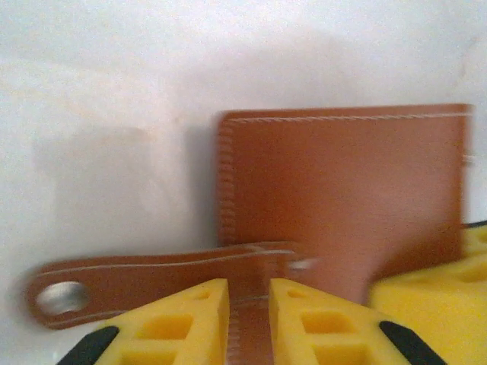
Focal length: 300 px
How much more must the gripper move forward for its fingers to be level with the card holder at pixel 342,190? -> Approx. 1.0 cm.
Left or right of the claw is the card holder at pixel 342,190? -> Right, that's it.
